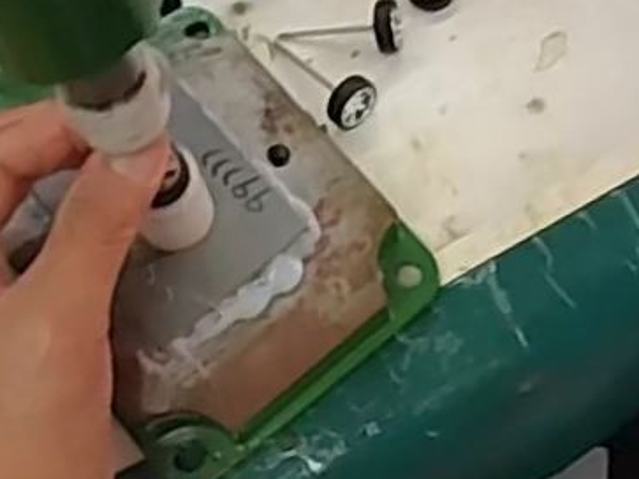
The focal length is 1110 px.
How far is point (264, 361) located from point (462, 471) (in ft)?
0.32

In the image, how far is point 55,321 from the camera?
28.0 cm

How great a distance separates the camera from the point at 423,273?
1.286ft

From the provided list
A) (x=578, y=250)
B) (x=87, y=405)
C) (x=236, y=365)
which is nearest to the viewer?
(x=87, y=405)

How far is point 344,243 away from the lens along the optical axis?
369 millimetres

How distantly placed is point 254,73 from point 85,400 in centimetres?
14.9

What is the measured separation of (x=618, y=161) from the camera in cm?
40.7

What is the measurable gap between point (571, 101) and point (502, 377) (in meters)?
0.11

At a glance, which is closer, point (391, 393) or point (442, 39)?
point (391, 393)

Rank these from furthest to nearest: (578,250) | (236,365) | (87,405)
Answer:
1. (578,250)
2. (236,365)
3. (87,405)

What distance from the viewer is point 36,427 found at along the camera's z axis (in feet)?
0.93

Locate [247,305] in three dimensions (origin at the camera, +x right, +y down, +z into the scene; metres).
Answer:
(-0.023, 0.021, 0.361)

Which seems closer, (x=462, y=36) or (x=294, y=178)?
(x=294, y=178)

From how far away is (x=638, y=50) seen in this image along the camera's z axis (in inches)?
16.46

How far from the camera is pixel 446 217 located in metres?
0.40

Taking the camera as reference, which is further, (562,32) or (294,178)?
(562,32)

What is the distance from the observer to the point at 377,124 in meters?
0.41

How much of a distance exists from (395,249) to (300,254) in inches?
1.66

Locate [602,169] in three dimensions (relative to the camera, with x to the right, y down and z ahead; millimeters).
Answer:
(104, -26, 405)

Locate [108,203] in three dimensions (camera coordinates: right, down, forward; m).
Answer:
(-0.055, -0.010, 0.293)

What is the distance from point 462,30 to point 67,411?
223 millimetres

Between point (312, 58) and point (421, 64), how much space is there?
0.138 feet

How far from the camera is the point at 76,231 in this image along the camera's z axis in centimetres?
28.8
